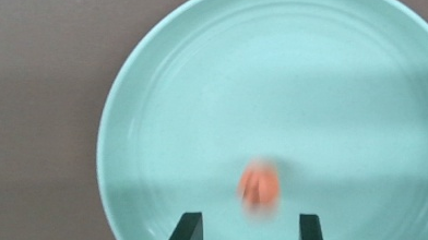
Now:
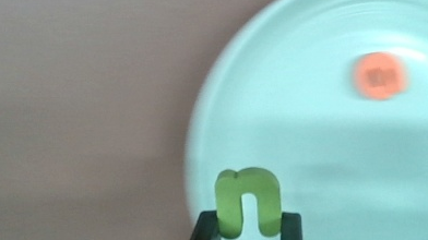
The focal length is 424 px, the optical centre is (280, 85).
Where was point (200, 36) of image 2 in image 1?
[109, 53]
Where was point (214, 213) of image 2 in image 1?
on the gripper
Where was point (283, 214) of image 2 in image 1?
on the gripper
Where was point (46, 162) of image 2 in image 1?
out of view
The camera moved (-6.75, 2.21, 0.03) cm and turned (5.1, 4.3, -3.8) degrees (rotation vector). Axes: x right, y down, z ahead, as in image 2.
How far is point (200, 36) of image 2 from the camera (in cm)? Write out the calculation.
In image 1: (109, 53)
Lens distortion: small
Corrected for the turn = (109, 53) rotated by (-5.1, -4.3, 3.8) degrees = (73, 78)
Shift in x = 73 - 200 = -127 px
Pixels from centre = 73 - 280 = -207 px
Depth = (focal length * move right - pixels from centre * move ahead) / shift = (424 * (-6.75) - (-207) * 0.03) / (-127) = (-2862 - (-6.21)) / (-127) = -2855.79 / (-127) = 22.5 cm
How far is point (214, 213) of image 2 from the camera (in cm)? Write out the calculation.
In image 1: it moves with the camera, so can't triangulate
Estimated depth ≈ 15.7 cm
